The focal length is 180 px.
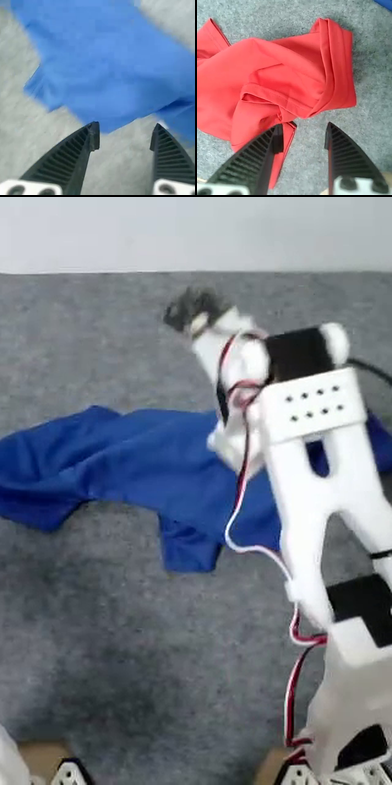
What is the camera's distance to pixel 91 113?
0.767ft

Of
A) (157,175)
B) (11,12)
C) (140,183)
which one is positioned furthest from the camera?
(140,183)

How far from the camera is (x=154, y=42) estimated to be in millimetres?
213

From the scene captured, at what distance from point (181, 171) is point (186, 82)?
0.550 ft

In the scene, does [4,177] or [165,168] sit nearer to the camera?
[165,168]

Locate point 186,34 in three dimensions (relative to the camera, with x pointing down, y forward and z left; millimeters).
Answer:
(-74, 210, -105)

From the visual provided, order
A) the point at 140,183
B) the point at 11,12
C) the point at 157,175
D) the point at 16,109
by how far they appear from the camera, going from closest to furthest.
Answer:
the point at 157,175 → the point at 11,12 → the point at 16,109 → the point at 140,183

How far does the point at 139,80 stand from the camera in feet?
0.73

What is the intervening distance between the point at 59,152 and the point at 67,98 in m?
0.13

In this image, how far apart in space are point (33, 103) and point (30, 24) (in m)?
0.09

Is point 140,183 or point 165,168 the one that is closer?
point 165,168

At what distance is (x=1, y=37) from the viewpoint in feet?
0.70

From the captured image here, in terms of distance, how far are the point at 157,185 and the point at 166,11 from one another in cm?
19.6

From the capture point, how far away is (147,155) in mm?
250

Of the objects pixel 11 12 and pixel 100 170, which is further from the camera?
pixel 100 170

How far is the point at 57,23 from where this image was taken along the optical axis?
0.681 feet

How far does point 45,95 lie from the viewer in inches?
8.97

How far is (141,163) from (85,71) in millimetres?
149

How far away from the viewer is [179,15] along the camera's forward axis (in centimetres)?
20.6

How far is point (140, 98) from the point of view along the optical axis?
0.23 m

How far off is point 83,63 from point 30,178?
15.7 centimetres

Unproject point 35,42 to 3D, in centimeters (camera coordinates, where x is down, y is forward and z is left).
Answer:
(-6.1, 21.3, 6.9)

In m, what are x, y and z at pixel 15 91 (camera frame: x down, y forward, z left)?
(-0.007, 0.228, 0.098)
